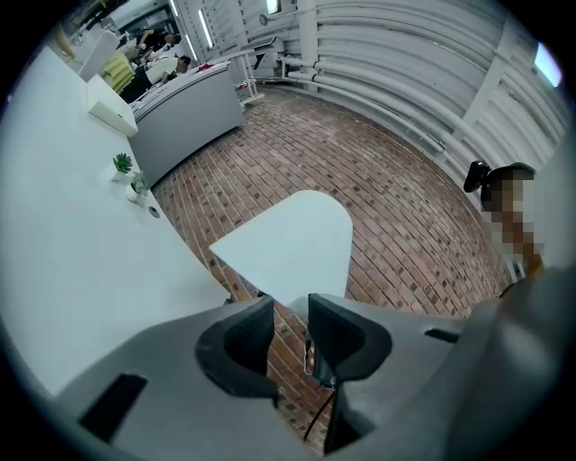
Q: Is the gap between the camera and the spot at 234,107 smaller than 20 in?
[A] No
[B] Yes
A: [A]
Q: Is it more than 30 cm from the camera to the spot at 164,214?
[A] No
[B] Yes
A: [B]
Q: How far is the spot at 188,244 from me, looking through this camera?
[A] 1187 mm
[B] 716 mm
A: [B]
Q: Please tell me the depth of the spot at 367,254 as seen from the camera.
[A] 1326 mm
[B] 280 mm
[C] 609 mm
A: [C]
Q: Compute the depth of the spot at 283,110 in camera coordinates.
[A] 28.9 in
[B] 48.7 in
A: [B]
